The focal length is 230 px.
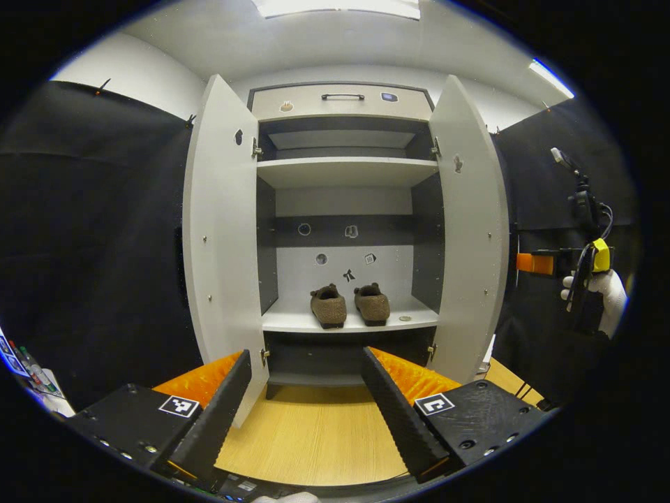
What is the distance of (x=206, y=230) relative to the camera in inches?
11.54

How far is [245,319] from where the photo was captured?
42.7 cm

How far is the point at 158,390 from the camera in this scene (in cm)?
6.3

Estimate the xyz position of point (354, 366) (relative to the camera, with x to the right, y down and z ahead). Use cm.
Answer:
(6.7, 37.9, 57.5)

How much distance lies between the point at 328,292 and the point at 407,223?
0.409 m

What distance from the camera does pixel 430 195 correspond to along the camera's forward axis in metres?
0.595

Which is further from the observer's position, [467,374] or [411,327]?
[411,327]

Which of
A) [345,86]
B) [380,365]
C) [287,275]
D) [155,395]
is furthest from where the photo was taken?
[287,275]

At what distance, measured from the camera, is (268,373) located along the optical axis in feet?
1.720

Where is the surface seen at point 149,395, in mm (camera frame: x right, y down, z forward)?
(-79, 74, 52)

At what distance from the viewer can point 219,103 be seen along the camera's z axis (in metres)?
0.279

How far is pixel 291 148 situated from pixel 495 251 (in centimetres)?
72.2

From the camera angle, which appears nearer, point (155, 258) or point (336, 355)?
point (336, 355)

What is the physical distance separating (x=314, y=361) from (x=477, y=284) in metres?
0.509

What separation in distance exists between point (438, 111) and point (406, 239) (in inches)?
20.06

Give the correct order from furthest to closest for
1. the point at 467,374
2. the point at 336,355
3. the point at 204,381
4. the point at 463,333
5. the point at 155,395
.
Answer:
the point at 336,355
the point at 463,333
the point at 467,374
the point at 204,381
the point at 155,395

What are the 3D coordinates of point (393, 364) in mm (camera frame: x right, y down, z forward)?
(40, 80, 122)

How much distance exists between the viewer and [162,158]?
746mm

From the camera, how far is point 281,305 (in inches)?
27.30

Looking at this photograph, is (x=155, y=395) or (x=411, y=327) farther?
(x=411, y=327)

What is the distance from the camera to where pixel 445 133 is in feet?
1.325

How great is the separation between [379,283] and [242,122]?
0.702 m

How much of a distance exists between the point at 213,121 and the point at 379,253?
0.671m
